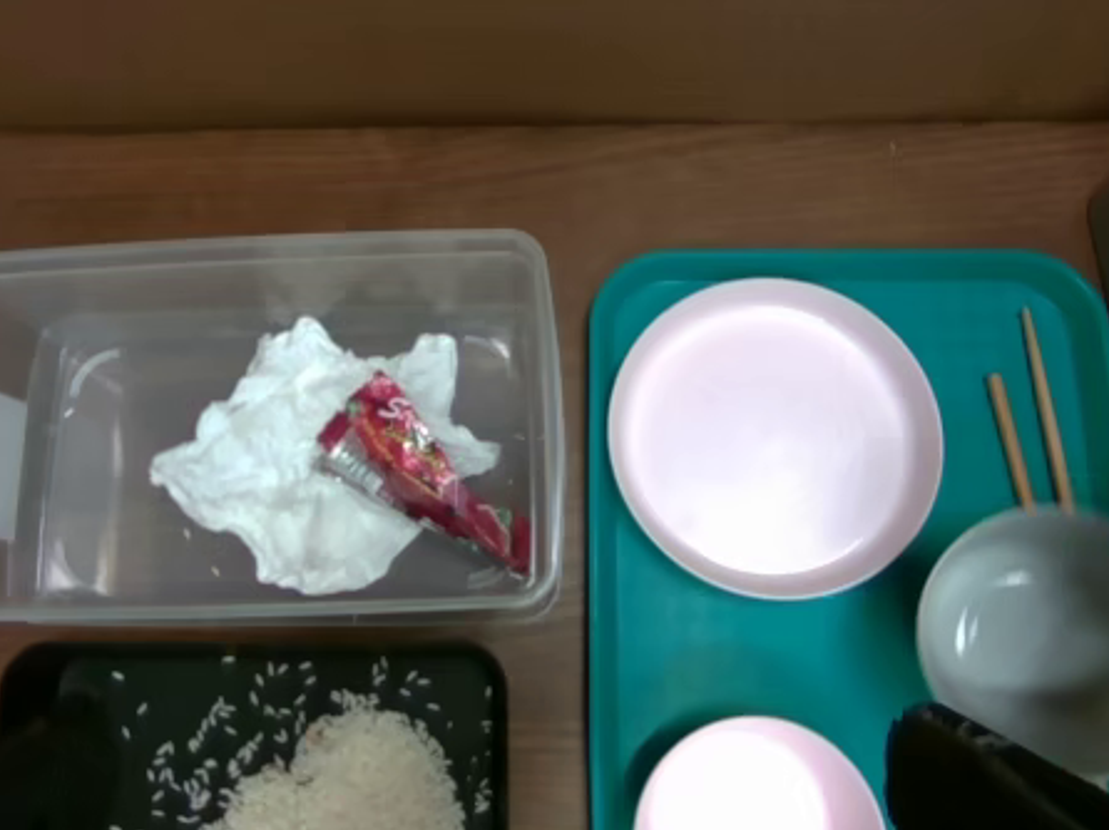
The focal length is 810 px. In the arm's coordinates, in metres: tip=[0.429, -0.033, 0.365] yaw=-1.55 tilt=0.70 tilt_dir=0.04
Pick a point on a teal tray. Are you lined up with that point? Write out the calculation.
Teal tray: pixel (707, 657)
Spot straight below the gripper: (514, 668)
Gap right in the image ≈ 0.107 m
Gap up in the image ≈ 0.007 m
Image right, in the arm's axes = (cos(yaw), sin(yaw)) = (cos(-1.55), sin(-1.55)) = (0.021, -1.000)
Image up, in the arm's axes = (-sin(yaw), cos(yaw)) = (1.000, 0.021)
Move = gap right × image right + gap up × image up = 0.107 × (0.021, -1.000) + 0.007 × (1.000, 0.021) = (0.009, -0.107) m
Goal = tip + move = (0.429, -0.033) + (0.009, -0.107) = (0.438, -0.140) m
Distance to move = √(0.009² + (-0.107)²) = 0.107 m
Lined up (within 0.02 m)? 0.107 ≥ 0.02, so no
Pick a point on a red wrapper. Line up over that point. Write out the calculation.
Red wrapper: pixel (386, 458)
Spot straight below the gripper: (514, 668)
Gap right in the image ≈ -0.069 m
Gap up in the image ≈ 0.107 m
Image right, in the arm's axes = (cos(yaw), sin(yaw)) = (cos(-1.55), sin(-1.55)) = (0.021, -1.000)
Image up, in the arm's axes = (-sin(yaw), cos(yaw)) = (1.000, 0.021)
Move = gap right × image right + gap up × image up = -0.069 × (0.021, -1.000) + 0.107 × (1.000, 0.021) = (0.106, 0.071) m
Goal = tip + move = (0.429, -0.033) + (0.106, 0.071) = (0.535, 0.038) m
Distance to move = √(0.106² + 0.071²) = 0.128 m
Lined up already (within 0.02 m)? 0.128 ≥ 0.02, so no
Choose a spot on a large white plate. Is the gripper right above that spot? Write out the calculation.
Large white plate: pixel (772, 406)
Spot straight below the gripper: (514, 668)
Gap right in the image ≈ 0.150 m
Gap up in the image ≈ 0.151 m
Image right, in the arm's axes = (cos(yaw), sin(yaw)) = (cos(-1.55), sin(-1.55)) = (0.021, -1.000)
Image up, in the arm's axes = (-sin(yaw), cos(yaw)) = (1.000, 0.021)
Move = gap right × image right + gap up × image up = 0.150 × (0.021, -1.000) + 0.151 × (1.000, 0.021) = (0.154, -0.147) m
Goal = tip + move = (0.429, -0.033) + (0.154, -0.147) = (0.583, -0.180) m
Distance to move = √(0.154² + (-0.147)²) = 0.213 m
Lined up (within 0.02 m)? 0.213 ≥ 0.02, so no
